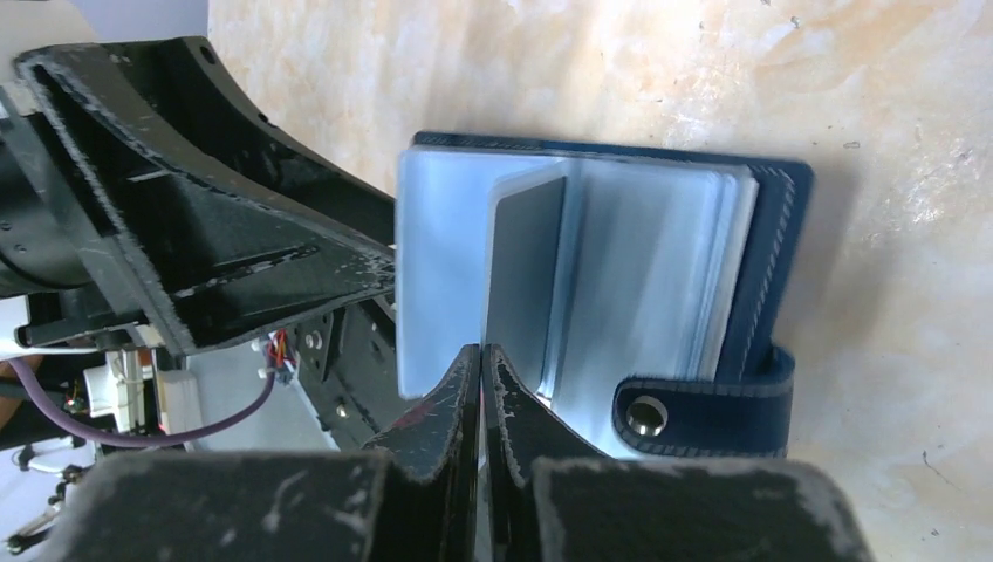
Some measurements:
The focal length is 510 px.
Prompt: If the gripper moves 1.5 inches straight forward, do its fingertips overshoot the position level with the holder @ (657, 259)? (Y/N)
Response: Y.

Prompt: Should the robot move its gripper left or right to line up with the dark credit card @ (525, 275)?
Response: Right.

Prompt: Is the gripper to the left or right of the holder @ (657, 259) in the image?
Response: Left.

